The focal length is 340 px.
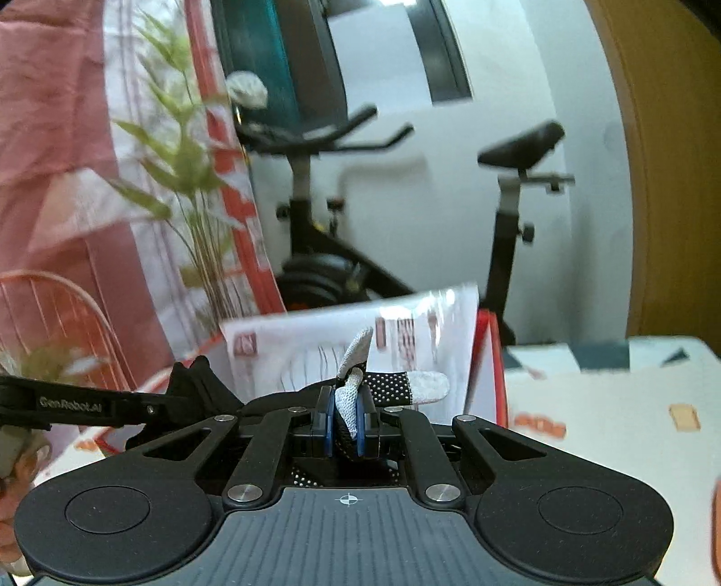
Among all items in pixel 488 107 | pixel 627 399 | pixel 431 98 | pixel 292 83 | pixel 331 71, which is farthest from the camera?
pixel 292 83

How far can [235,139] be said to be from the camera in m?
0.77

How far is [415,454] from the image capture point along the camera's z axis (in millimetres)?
76

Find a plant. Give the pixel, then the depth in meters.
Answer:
(189, 189), 0.658 meters

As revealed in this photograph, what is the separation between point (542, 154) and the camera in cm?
57.4

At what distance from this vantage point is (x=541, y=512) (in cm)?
4.9

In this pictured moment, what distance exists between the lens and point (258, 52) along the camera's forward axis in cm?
119.4

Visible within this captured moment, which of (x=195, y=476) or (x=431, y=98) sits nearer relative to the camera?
(x=195, y=476)

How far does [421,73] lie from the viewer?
0.97 metres

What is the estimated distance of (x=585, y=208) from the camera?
0.73 m

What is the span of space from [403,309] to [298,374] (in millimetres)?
120

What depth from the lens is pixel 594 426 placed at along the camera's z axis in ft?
0.86

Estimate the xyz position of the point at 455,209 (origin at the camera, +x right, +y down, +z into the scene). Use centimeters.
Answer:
(35.5, -34.1, 101.8)

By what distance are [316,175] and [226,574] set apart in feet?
4.12

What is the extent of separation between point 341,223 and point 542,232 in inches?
27.76

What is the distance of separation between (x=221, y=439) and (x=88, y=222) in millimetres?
586

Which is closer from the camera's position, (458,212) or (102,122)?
(102,122)

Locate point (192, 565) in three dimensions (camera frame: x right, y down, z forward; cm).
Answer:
(-2.5, 4.1, 3.9)
